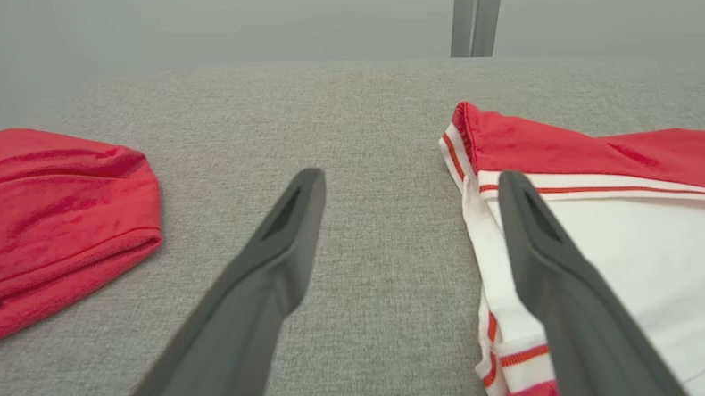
Prompt: Is it pixel 132,161 or pixel 44,259 that's closer to the camera?
Response: pixel 44,259

Prompt: What distance separates pixel 691,292 from the camera?
Response: 177 mm

Prompt: Compare the depth of pixel 95,45 and pixel 682,302. Which is farther?
Response: pixel 95,45

Prompt: Camera-to-pixel 501,309 range?
Response: 188 mm

Prompt: depth of pixel 348,390
Response: 187 mm

